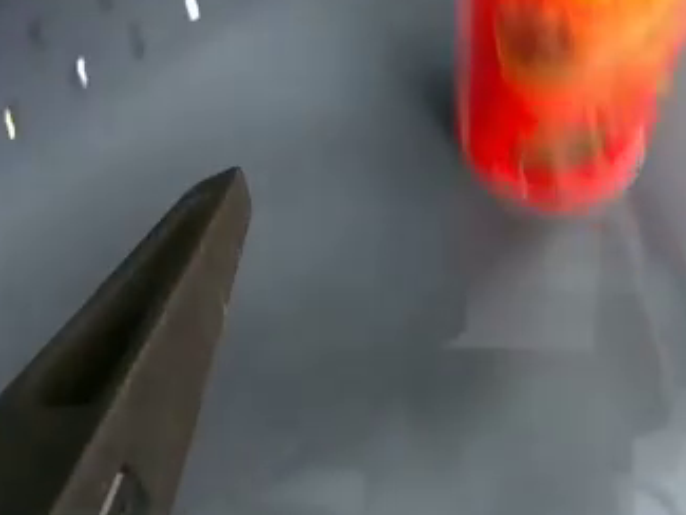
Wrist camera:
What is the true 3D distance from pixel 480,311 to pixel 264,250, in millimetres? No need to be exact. 77 millimeters
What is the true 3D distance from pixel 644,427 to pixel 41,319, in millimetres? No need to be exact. 199 millimeters
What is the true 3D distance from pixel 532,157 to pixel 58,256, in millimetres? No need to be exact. 168 millimeters
